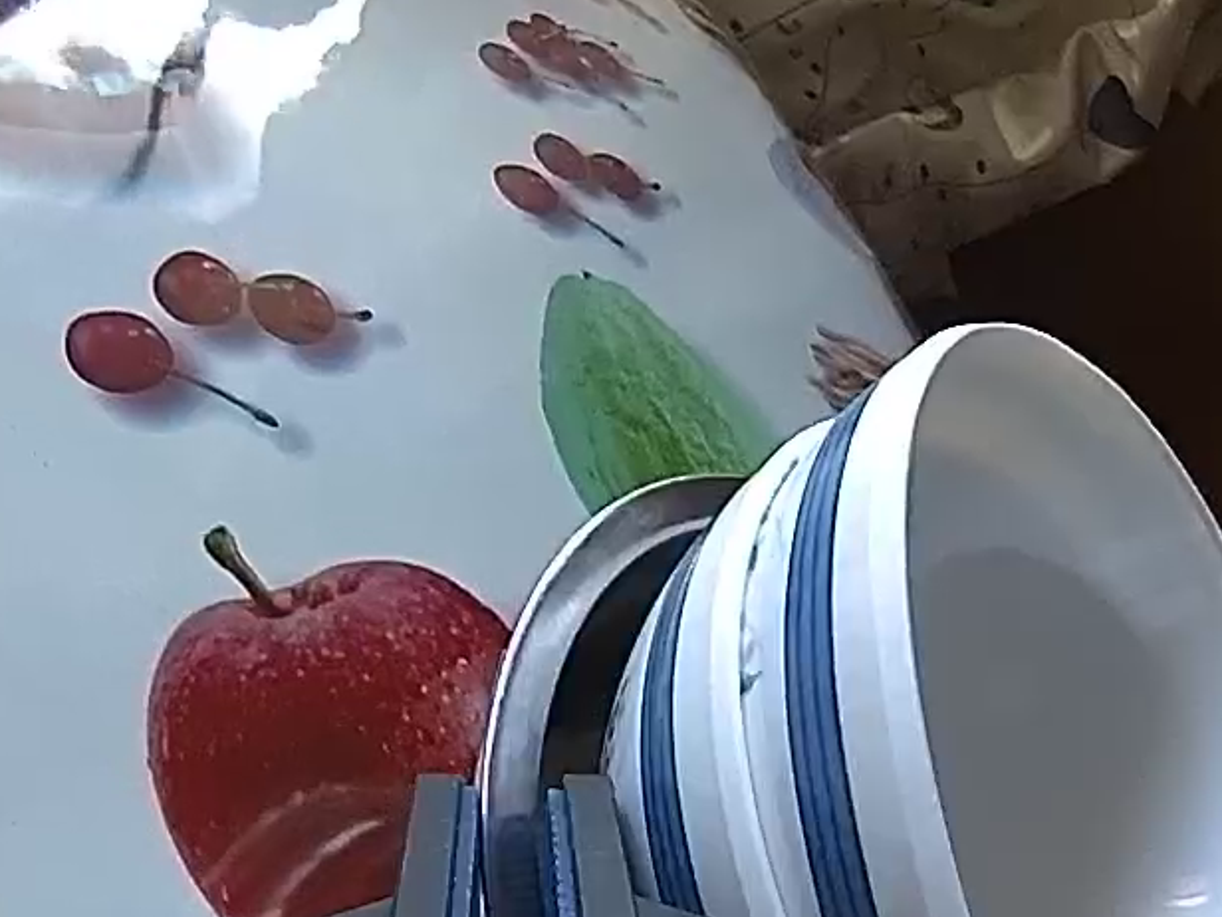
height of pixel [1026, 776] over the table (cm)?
8.4 centimetres
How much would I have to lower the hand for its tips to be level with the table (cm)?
6.0 centimetres
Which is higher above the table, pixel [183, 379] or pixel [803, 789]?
pixel [803, 789]
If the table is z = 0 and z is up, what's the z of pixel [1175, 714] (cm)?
9.9 centimetres
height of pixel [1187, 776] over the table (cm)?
9.7 centimetres
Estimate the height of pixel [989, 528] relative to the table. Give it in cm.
9.6 centimetres
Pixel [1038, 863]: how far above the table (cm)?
8.1 centimetres
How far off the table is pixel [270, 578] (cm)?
0.0 centimetres
